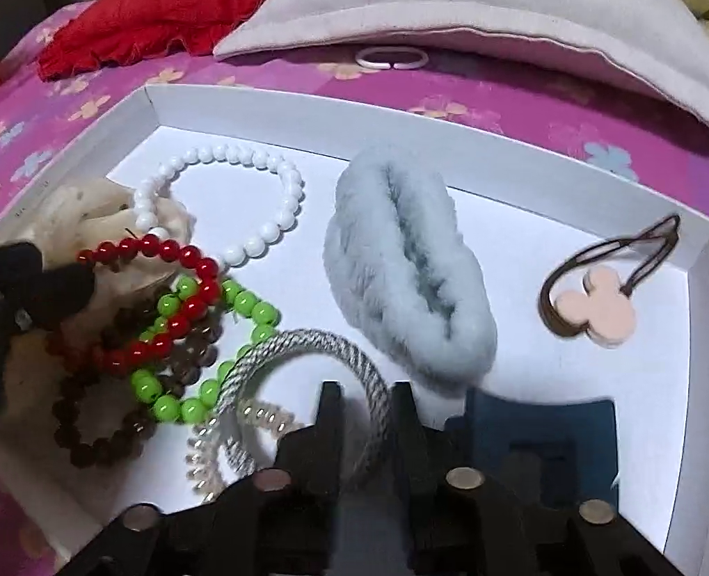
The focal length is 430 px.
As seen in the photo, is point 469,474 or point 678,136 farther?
point 678,136

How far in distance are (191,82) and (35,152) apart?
0.481ft

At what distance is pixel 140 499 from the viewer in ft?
0.401

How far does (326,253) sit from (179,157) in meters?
0.122

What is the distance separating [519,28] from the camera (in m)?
0.215

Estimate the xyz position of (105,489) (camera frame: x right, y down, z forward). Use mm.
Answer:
(-90, 73, 124)

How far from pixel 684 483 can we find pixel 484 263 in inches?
4.78

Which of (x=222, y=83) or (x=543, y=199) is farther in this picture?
(x=222, y=83)

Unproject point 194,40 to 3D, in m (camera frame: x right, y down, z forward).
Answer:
(-0.151, -0.233, 0.336)

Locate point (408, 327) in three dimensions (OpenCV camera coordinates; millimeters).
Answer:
(14, 10, 110)

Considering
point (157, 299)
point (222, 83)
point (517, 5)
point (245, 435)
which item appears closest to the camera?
point (245, 435)

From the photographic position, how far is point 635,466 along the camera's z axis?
4.64 inches

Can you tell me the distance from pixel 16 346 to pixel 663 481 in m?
0.248

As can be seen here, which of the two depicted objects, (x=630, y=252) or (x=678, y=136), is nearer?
(x=630, y=252)

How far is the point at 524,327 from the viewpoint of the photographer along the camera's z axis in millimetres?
154

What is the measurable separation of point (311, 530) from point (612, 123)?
0.292 metres

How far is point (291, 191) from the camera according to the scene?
19.7 cm

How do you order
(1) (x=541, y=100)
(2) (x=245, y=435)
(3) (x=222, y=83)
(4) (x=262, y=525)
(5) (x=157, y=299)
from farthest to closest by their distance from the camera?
1. (3) (x=222, y=83)
2. (1) (x=541, y=100)
3. (5) (x=157, y=299)
4. (2) (x=245, y=435)
5. (4) (x=262, y=525)

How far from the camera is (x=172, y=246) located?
15.9cm

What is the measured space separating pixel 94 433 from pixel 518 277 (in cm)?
17.7

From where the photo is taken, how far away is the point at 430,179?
13.5 centimetres

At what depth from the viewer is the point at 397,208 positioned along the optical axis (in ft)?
0.426

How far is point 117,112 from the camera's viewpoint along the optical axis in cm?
22.3
